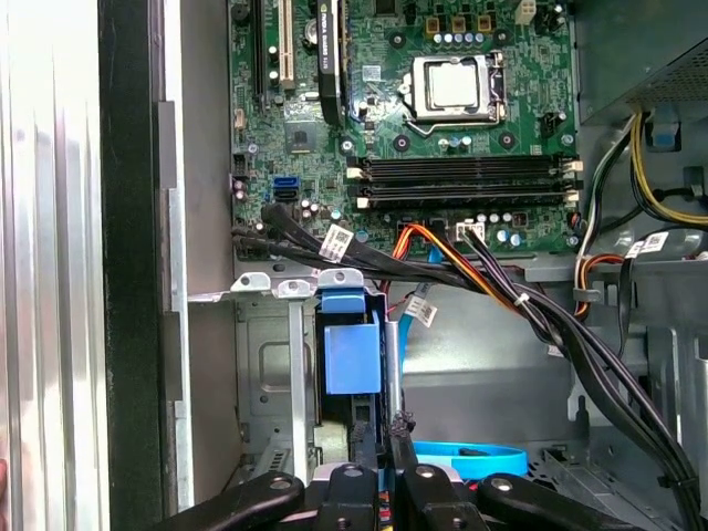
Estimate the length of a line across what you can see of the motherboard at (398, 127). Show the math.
Real size ≈ 24.5 cm
Edge pixels: (232, 127), (574, 127)
Size in the image = 574 - 232 = 342 px
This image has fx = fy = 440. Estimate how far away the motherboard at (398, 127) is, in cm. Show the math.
Depth = focal length * real size / size in the image = 440 * 24.5 / 342 = 31.5 cm
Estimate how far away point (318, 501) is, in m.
0.108
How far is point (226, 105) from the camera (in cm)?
30.2
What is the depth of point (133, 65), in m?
0.151
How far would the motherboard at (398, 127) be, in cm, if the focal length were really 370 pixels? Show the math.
Depth = focal length * real size / size in the image = 370 * 24.5 / 342 = 26.5 cm
